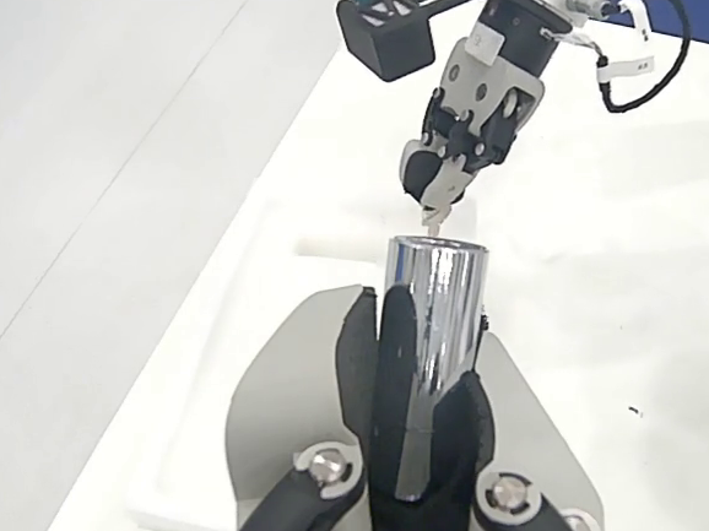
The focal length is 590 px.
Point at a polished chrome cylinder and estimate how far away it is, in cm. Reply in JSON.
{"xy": [431, 328], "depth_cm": 10.5}
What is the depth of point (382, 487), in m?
0.11
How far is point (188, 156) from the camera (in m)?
1.45
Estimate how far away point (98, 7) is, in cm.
175.6
